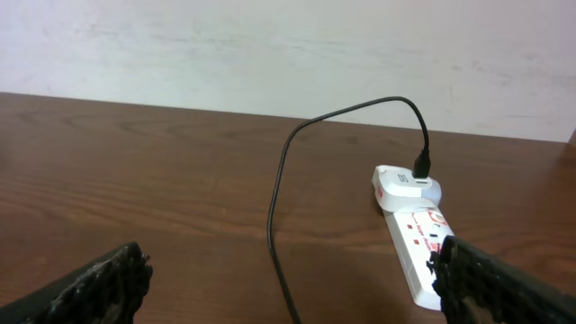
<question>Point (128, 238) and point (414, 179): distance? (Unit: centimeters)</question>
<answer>32.6 centimeters</answer>
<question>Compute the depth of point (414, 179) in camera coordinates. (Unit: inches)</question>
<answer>13.5 inches</answer>
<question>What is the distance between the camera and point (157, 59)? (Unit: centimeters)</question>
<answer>57.1 centimeters</answer>
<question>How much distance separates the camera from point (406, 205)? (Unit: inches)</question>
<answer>13.0 inches</answer>
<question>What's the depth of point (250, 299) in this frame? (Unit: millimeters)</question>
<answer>255 millimeters</answer>
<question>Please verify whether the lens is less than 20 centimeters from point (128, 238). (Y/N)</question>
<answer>N</answer>
